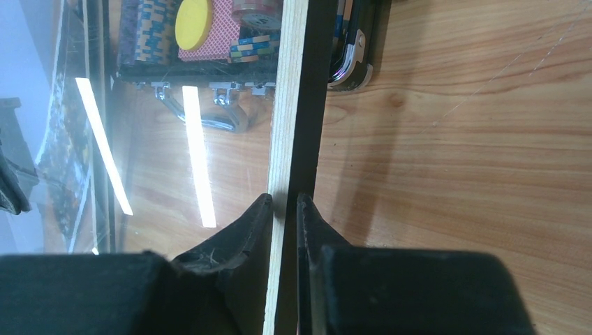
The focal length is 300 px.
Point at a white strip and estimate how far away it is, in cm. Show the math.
Position in the image: (83, 83)
Edges: (82, 78), (126, 214)
Span in the image = √((126 - 82)² + (214 - 78)²) = 143 px
Actual span ≈ 17.4 cm
Distance = focal length · actual span / span in the image = 300 · 17.4 / 143 = 36.5 cm
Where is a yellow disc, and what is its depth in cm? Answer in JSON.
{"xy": [190, 26], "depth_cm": 25.3}
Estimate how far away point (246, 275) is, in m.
0.081
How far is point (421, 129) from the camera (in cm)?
15.6
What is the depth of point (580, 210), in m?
0.117
